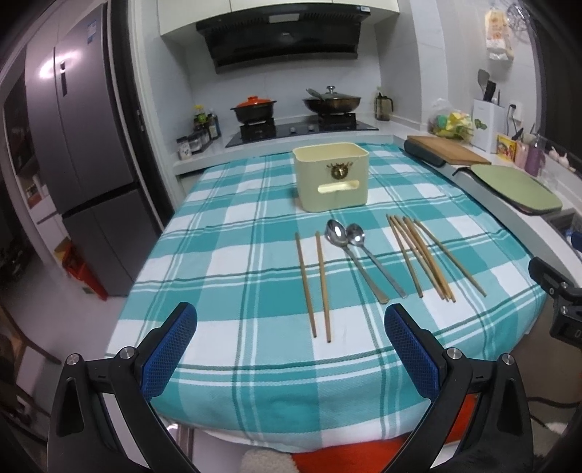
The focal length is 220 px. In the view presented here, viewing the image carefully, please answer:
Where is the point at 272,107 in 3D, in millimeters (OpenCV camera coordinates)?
(-89, -704, 1039)

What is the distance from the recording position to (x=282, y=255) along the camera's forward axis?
404 mm

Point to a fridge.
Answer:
(84, 174)

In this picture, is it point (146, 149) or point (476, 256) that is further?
point (146, 149)

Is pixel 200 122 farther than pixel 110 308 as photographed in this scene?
No

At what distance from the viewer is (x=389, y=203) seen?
502mm

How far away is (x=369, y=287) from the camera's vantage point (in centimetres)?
31.8

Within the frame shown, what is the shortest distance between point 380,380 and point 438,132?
3.671ft

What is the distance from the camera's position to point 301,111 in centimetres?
130.3

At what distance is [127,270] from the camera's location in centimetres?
117.5

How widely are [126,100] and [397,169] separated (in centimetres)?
108.4

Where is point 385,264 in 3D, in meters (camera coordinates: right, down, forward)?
(0.161, 0.039, 0.352)

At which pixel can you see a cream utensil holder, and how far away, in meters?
[331, 176], 0.456 meters

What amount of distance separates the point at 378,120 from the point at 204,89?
3.772ft

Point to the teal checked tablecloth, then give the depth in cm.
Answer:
[226, 254], 42.7 cm

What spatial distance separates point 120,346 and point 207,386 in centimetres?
18.5

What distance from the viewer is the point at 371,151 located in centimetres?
83.7

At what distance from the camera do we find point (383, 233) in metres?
0.418

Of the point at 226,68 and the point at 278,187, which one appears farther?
the point at 226,68

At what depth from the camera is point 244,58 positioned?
96.9 cm
